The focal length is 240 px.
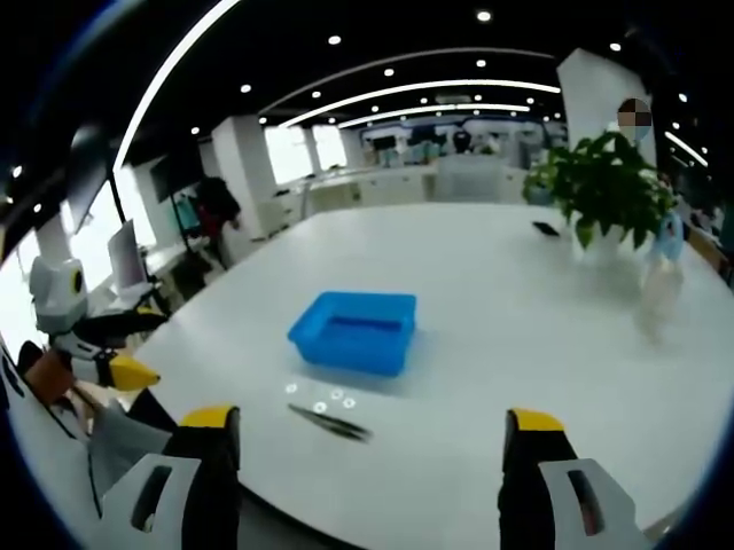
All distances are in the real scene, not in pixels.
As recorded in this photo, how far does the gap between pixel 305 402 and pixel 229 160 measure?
4.135 metres

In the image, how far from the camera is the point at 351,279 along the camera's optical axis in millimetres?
569

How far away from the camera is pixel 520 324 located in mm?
340

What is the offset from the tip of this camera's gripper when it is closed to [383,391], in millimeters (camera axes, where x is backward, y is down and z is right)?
(-171, 67, 13)

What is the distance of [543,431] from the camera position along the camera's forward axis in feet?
0.225

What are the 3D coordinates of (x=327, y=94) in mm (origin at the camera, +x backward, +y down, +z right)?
(-3368, -3660, -803)

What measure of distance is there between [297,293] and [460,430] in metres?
0.451

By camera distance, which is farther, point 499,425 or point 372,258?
point 372,258

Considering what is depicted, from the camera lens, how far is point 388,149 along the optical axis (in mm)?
4198

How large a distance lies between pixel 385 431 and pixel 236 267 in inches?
32.16

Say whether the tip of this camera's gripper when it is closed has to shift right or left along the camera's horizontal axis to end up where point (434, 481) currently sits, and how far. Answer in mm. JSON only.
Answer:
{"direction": "right", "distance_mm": 60}

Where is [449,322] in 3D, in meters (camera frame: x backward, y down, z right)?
(-0.383, 0.051, 0.128)

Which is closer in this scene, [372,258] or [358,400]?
[358,400]

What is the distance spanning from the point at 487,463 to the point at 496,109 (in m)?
5.689

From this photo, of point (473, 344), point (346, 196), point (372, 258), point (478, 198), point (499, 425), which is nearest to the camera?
point (499, 425)

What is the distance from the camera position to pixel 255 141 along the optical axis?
10.064 ft

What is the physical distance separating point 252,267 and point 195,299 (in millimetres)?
238

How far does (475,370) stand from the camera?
11.51 inches

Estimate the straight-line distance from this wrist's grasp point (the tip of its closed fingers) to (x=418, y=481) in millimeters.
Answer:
151

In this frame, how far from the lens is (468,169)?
1.402m

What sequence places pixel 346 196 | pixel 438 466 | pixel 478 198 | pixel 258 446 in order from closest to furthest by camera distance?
1. pixel 438 466
2. pixel 258 446
3. pixel 478 198
4. pixel 346 196

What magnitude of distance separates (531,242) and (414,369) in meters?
0.528

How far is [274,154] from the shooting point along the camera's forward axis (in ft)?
13.360

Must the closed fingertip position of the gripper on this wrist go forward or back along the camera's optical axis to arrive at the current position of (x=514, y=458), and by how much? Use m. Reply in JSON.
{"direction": "back", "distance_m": 0.064}

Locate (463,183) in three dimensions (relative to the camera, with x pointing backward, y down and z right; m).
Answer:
(-1.447, -0.729, 0.630)

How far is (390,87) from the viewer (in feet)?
10.533
